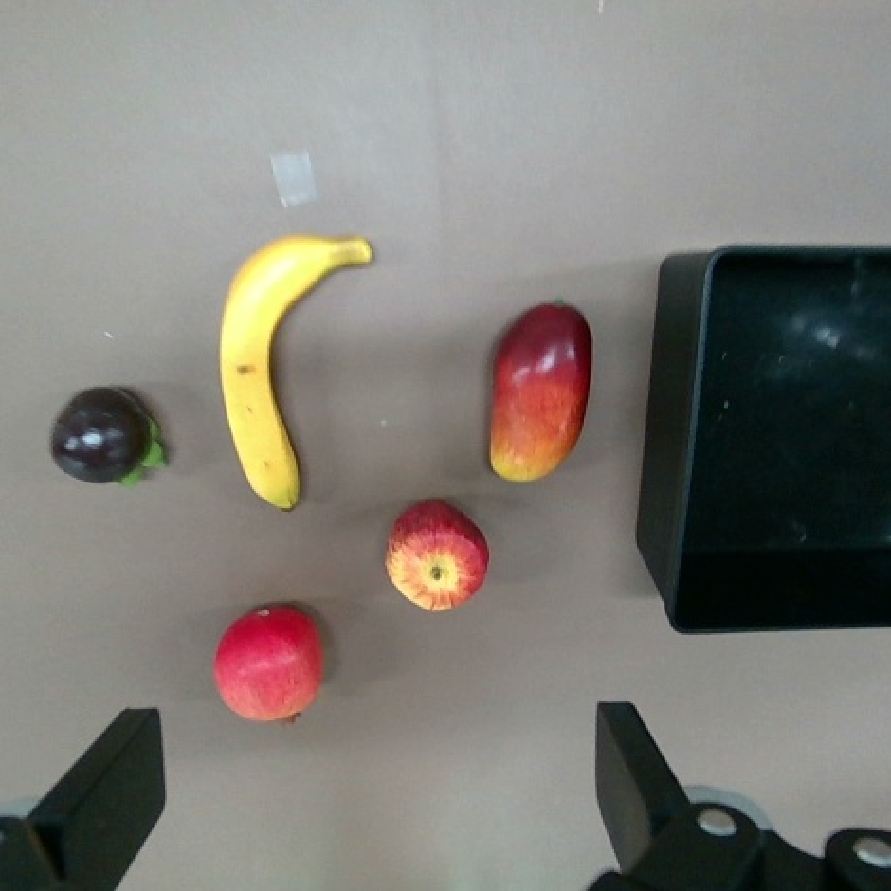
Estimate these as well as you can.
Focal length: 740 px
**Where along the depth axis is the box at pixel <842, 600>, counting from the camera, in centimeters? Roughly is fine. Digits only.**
49

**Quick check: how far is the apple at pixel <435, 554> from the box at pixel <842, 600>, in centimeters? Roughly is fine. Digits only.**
28

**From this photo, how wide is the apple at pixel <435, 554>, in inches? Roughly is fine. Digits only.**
3

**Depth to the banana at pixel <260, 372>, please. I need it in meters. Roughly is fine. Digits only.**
0.47

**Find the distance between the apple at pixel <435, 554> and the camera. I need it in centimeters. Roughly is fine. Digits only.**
48

